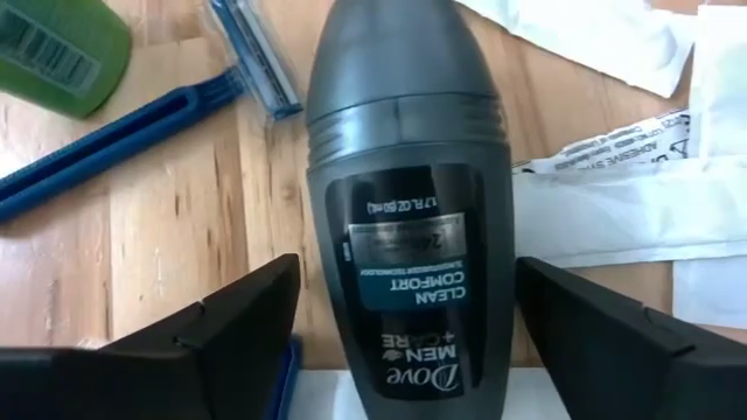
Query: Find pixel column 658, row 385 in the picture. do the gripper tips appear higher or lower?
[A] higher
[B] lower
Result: A
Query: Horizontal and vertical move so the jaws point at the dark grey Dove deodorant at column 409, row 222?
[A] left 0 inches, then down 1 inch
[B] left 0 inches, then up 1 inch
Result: B
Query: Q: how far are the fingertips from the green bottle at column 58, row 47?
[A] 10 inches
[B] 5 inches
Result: B
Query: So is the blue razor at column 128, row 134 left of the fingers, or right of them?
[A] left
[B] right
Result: A
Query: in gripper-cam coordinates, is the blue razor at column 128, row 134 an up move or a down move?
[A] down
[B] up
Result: B
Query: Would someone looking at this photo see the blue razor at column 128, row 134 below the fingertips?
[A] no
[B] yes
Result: A
